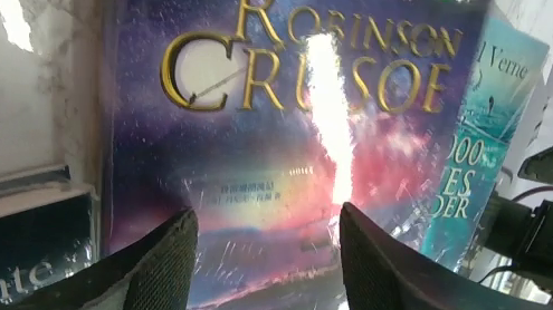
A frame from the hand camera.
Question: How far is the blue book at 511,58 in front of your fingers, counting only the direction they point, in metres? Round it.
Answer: Approx. 0.11 m.

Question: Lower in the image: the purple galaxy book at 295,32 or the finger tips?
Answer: In the image, the finger tips appear lower than the purple galaxy book at 295,32.

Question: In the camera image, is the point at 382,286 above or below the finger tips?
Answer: In the camera image, the point at 382,286 is below the finger tips.

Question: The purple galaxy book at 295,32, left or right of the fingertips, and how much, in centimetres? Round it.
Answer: For the purple galaxy book at 295,32: 1 cm right.

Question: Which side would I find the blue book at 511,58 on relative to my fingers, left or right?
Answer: For the blue book at 511,58, it's right.

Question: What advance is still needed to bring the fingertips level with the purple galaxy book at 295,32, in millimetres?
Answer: Still 41 mm.

